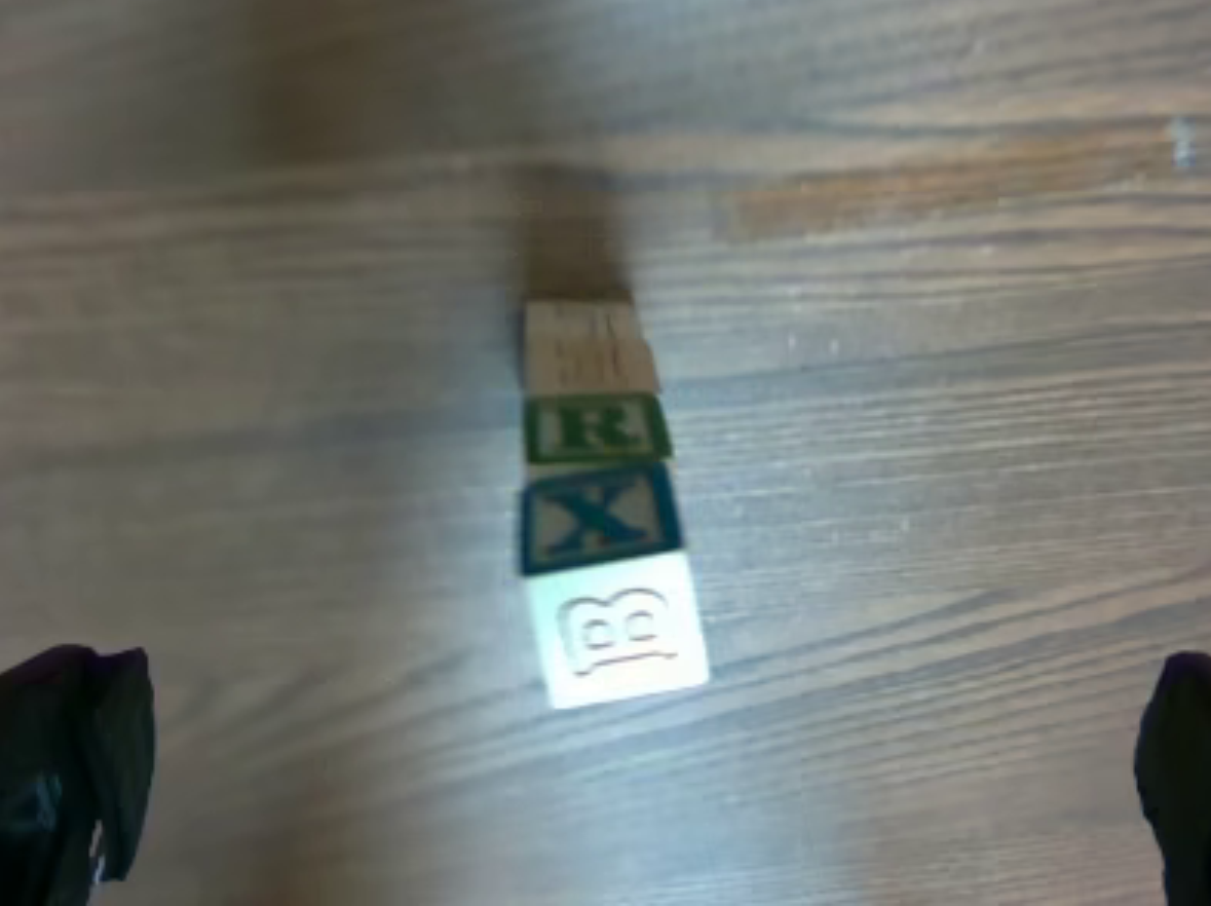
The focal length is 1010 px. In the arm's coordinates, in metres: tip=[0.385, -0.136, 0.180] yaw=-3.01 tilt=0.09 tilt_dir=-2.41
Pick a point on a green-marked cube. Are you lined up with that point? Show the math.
Green-marked cube: pixel (599, 426)
Where the gripper would land: (552, 204)
Gap right in the image ~ 0.008 m
Gap up in the image ~ -0.027 m
Image right, in the arm's axes = (cos(yaw), sin(yaw)) = (cos(-3.01), sin(-3.01)) = (-0.991, -0.131)
Image up, in the arm's axes = (-sin(yaw), cos(yaw)) = (0.131, -0.991)
Move = gap right * image right + gap up * image up = 0.008 * (-0.991, -0.131) + (-0.027) * (0.131, -0.991) = (-0.011, 0.026) m
Target = tip + move = (0.385, -0.136) + (-0.011, 0.026) = (0.374, -0.110) m
Distance to move = sqrt((-0.011)**2 + 0.026**2) = 0.028 m
Lined up (within 0.02 m)? 0.028 >= 0.02, so no
